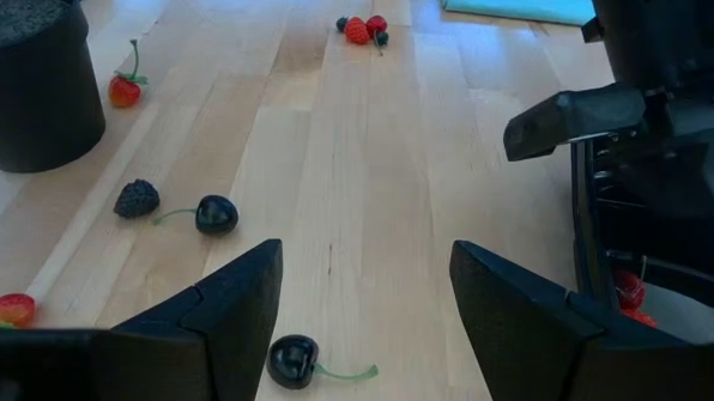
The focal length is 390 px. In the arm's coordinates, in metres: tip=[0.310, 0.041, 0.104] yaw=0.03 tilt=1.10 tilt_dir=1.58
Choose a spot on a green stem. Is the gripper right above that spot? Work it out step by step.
Green stem: pixel (351, 375)
Going straight down, the gripper lands at: (345, 383)
Error right in the image ≈ 0.003 m
Error up in the image ≈ 0.005 m
Image right, in the arm's axes = (cos(yaw), sin(yaw)) = (cos(0.03), sin(0.03)) = (1.000, 0.030)
Image up, in the arm's axes = (-sin(yaw), cos(yaw)) = (-0.030, 1.000)
Move = error right * image right + error up * image up = 0.003 * (1.000, 0.030) + 0.005 * (-0.030, 1.000) = (0.003, 0.005) m
Target = tip + move = (0.310, 0.041) + (0.003, 0.005) = (0.313, 0.046) m
Length of the move = sqrt(0.003^2 + 0.005^2) = 0.006 m
Lined up (within 0.02 m)? 0.006 < 0.02, so yes
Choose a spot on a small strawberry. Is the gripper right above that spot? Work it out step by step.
Small strawberry: pixel (125, 87)
Going straight down, the gripper lands at: (345, 383)
Error right in the image ≈ -0.177 m
Error up in the image ≈ 0.214 m
Image right, in the arm's axes = (cos(yaw), sin(yaw)) = (cos(0.03), sin(0.03)) = (1.000, 0.030)
Image up, in the arm's axes = (-sin(yaw), cos(yaw)) = (-0.030, 1.000)
Move = error right * image right + error up * image up = -0.177 * (1.000, 0.030) + 0.214 * (-0.030, 1.000) = (-0.183, 0.209) m
Target = tip + move = (0.310, 0.041) + (-0.183, 0.209) = (0.127, 0.250) m
Length of the move = sqrt((-0.183)^2 + 0.209^2) = 0.278 m
Lined up (within 0.02 m)? 0.278 >= 0.02, so no
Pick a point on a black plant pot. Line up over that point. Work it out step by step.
Black plant pot: pixel (19, 84)
Going straight down, the gripper lands at: (345, 383)
Error right in the image ≈ -0.187 m
Error up in the image ≈ 0.132 m
Image right, in the arm's axes = (cos(yaw), sin(yaw)) = (cos(0.03), sin(0.03)) = (1.000, 0.030)
Image up, in the arm's axes = (-sin(yaw), cos(yaw)) = (-0.030, 1.000)
Move = error right * image right + error up * image up = -0.187 * (1.000, 0.030) + 0.132 * (-0.030, 1.000) = (-0.191, 0.126) m
Target = tip + move = (0.310, 0.041) + (-0.191, 0.126) = (0.119, 0.167) m
Length of the move = sqrt((-0.191)^2 + 0.126^2) = 0.229 m
Already lined up (within 0.02 m)? 0.229 >= 0.02, so no
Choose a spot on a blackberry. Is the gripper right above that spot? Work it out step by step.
Blackberry: pixel (134, 198)
Going straight down, the gripper lands at: (345, 383)
Error right in the image ≈ -0.131 m
Error up in the image ≈ 0.100 m
Image right, in the arm's axes = (cos(yaw), sin(yaw)) = (cos(0.03), sin(0.03)) = (1.000, 0.030)
Image up, in the arm's axes = (-sin(yaw), cos(yaw)) = (-0.030, 1.000)
Move = error right * image right + error up * image up = -0.131 * (1.000, 0.030) + 0.100 * (-0.030, 1.000) = (-0.134, 0.096) m
Target = tip + move = (0.310, 0.041) + (-0.134, 0.096) = (0.176, 0.137) m
Length of the move = sqrt((-0.134)^2 + 0.096^2) = 0.165 m
Lined up (within 0.02 m)? 0.165 >= 0.02, so no
